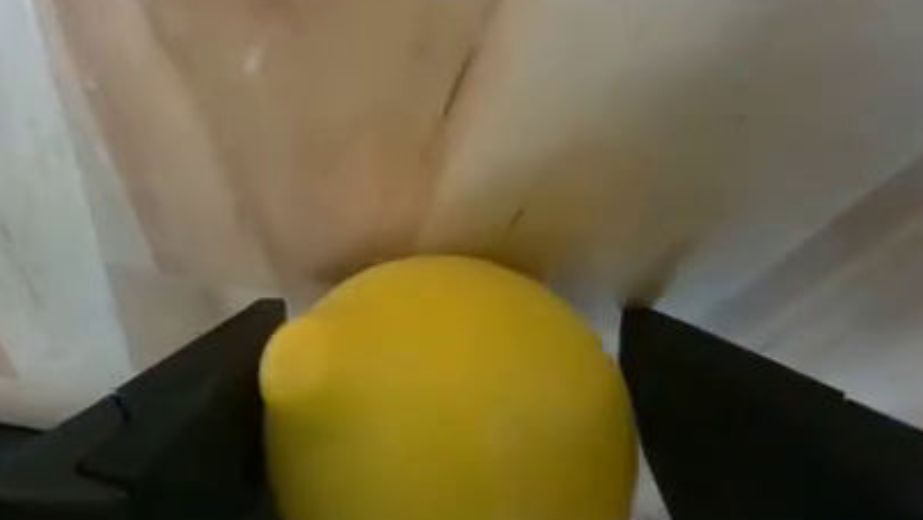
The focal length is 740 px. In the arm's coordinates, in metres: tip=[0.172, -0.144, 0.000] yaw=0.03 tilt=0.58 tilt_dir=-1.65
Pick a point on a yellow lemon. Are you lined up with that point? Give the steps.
Yellow lemon: at (447, 431)
Spot straight below the gripper: (457, 325)
Error right in the image ≈ -0.002 m
Error up in the image ≈ 0.023 m (measured parallel to the ground, though from here the point appears below the landing spot)
Image right, in the arm's axes = (cos(yaw), sin(yaw)) = (cos(0.03), sin(0.03)) = (1.000, 0.030)
Image up, in the arm's axes = (-sin(yaw), cos(yaw)) = (-0.030, 1.000)
Move = error right * image right + error up * image up = -0.002 * (1.000, 0.030) + 0.023 * (-0.030, 1.000) = (-0.003, 0.023) m
New position = tip + move = (0.172, -0.144) + (-0.003, 0.023) = (0.169, -0.121) m
Distance to move = sqrt((-0.003)^2 + 0.023^2) = 0.023 m
Lined up (within 0.02 m)? 0.023 >= 0.02, so no
